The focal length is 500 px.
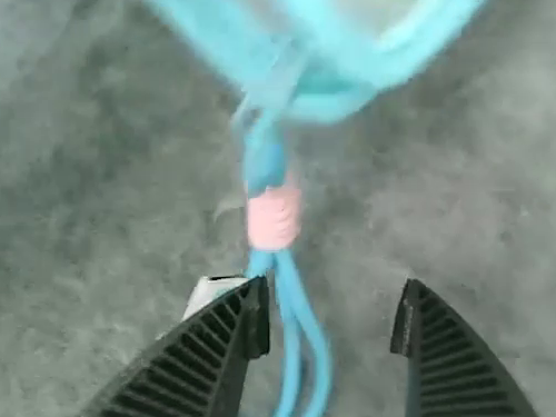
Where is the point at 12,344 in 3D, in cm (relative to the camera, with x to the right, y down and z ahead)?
(-9.4, 4.8, 18.5)

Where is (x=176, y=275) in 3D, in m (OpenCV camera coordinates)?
(-0.038, 0.025, 0.189)

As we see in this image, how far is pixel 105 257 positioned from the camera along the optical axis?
0.19 m

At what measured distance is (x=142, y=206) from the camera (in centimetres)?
19.2

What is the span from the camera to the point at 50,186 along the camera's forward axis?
0.19 metres

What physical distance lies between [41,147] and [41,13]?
0.05 metres

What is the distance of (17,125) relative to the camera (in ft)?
0.64

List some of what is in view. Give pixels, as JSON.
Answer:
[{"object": "teal zip cord", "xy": [296, 377]}, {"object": "pouch", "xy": [313, 16]}]

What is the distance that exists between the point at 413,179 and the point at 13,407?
0.554ft

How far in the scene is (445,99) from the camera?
0.20 meters

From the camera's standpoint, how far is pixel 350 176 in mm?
196

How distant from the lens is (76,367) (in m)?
0.18

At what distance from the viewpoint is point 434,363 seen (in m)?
0.10

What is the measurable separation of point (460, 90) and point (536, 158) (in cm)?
4.2

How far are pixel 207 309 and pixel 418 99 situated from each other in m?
0.13
